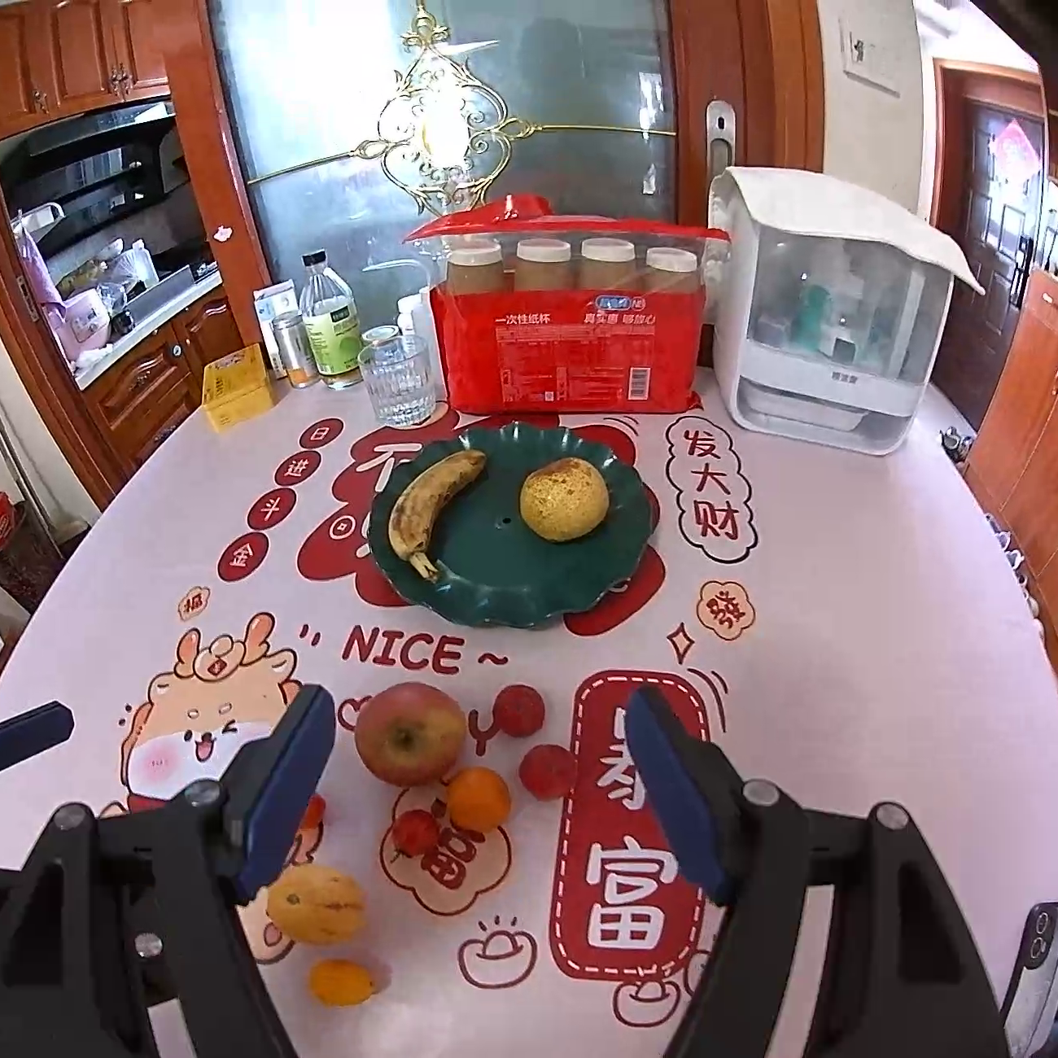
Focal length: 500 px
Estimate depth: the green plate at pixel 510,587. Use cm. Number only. 37.5
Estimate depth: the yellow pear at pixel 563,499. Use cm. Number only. 36.1
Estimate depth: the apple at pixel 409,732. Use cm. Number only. 25.9
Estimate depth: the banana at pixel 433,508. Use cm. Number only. 40.5
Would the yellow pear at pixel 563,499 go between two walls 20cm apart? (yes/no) Yes
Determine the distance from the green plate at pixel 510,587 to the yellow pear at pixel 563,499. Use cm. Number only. 7.7
